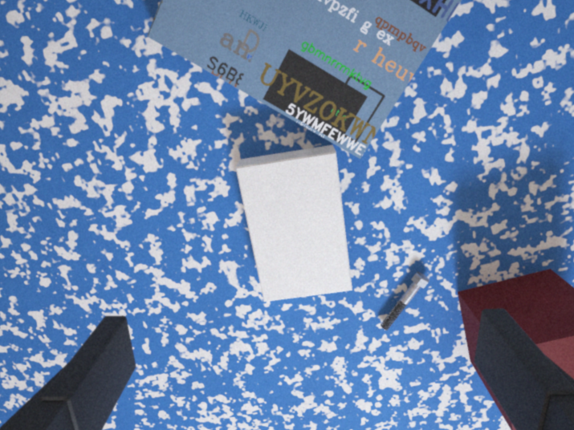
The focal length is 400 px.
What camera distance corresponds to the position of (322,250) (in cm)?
23.3

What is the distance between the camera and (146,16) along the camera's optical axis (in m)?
0.210

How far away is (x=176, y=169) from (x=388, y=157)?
0.415 feet

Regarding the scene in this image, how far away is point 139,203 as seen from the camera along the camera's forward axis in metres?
0.247

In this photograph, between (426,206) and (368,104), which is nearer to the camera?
(368,104)

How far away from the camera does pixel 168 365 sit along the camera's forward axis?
0.953 ft

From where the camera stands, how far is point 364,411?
11.92 inches

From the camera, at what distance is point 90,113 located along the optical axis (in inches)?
8.98

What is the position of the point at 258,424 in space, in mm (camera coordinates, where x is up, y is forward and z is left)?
(-163, 309, 22)

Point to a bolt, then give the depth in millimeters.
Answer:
(405, 298), 259 millimeters

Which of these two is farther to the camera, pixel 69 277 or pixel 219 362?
pixel 219 362

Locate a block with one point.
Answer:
(533, 312)

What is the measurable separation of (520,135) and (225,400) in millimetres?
269

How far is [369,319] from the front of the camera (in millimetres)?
274

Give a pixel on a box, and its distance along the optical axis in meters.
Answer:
(296,222), 0.227 meters

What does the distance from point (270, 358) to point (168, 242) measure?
0.111 meters

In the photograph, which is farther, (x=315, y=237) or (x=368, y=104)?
(x=315, y=237)

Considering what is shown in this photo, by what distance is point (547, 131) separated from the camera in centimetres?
22.7

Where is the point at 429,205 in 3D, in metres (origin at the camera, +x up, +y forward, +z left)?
(0.006, 0.244, -0.087)

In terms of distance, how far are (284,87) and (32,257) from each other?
19.8 cm
